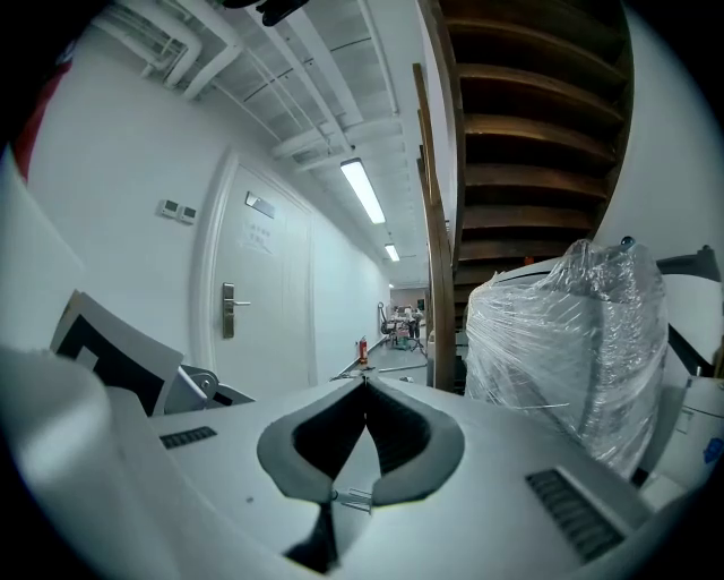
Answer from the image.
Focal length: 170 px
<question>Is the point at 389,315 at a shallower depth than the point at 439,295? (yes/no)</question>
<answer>No.</answer>
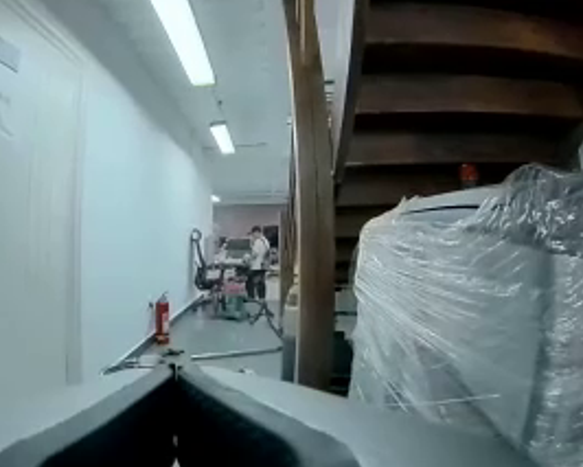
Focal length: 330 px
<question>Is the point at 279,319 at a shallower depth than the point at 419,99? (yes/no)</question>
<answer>No.</answer>
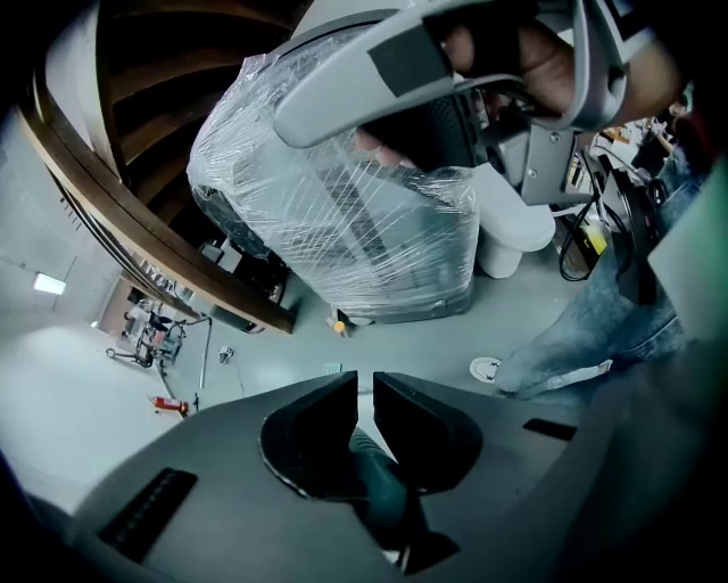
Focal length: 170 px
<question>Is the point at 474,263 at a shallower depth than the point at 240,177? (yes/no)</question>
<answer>No.</answer>
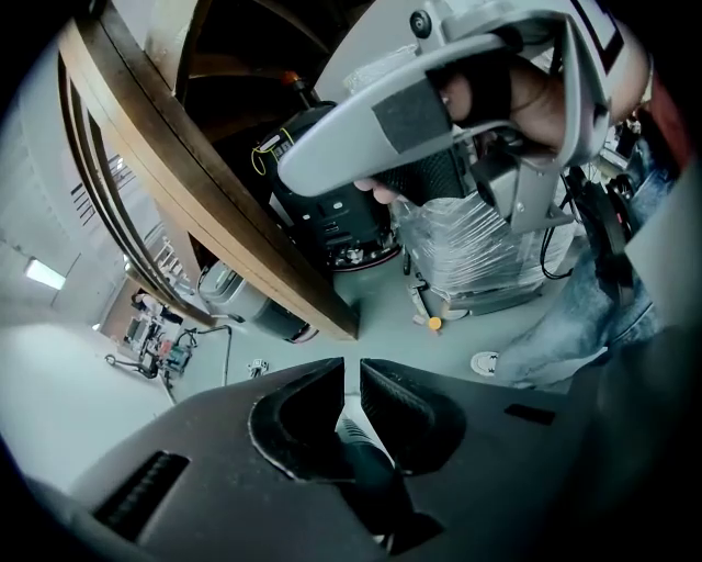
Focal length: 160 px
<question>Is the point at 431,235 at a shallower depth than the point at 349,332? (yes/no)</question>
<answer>Yes.</answer>
